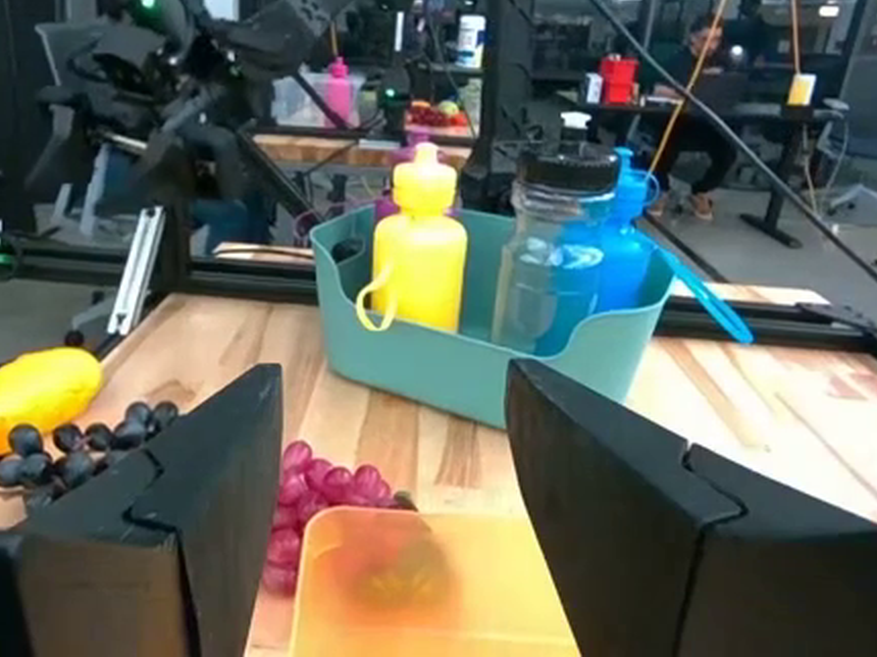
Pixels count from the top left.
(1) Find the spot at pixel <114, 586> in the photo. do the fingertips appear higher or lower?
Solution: In the photo, the fingertips appear higher than the spot at pixel <114, 586>.
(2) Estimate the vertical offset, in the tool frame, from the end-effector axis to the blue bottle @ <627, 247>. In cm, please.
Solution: You'd move 9.5 centimetres down.
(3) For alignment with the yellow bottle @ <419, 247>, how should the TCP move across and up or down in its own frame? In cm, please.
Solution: Move 4.4 centimetres right and 9.3 centimetres down.
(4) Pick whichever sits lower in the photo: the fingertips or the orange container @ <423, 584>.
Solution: In the photo, the orange container @ <423, 584> appears lower than the fingertips.
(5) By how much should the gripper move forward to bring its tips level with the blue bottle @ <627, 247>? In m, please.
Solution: I'd say 0.385 metres.
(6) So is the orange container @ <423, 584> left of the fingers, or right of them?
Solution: I'm going with right.
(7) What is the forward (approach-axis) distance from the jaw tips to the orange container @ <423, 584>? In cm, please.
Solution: Looks like 15.2 centimetres.
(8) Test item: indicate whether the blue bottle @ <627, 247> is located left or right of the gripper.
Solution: right
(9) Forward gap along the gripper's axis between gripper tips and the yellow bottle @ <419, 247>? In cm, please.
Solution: 37.7 centimetres in the pointing direction.
